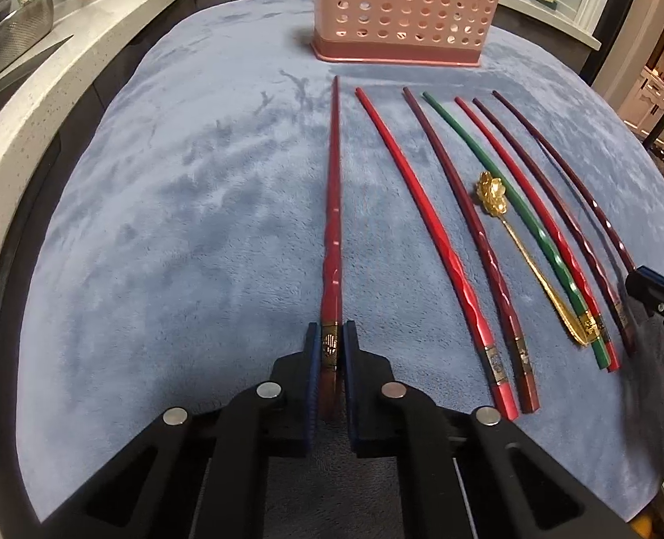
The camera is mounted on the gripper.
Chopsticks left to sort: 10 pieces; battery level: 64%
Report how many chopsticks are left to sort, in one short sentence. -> There are 10 chopsticks left to sort.
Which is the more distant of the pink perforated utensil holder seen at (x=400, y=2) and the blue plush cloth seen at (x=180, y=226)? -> I think the pink perforated utensil holder.
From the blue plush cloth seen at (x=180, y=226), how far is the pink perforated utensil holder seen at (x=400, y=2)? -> About 0.251 metres, straight-line.
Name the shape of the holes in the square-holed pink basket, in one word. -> Round
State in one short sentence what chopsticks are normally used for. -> Chopsticks are normally used for picking up and eating food.
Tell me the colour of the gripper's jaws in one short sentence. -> The gripper's jaws are black.
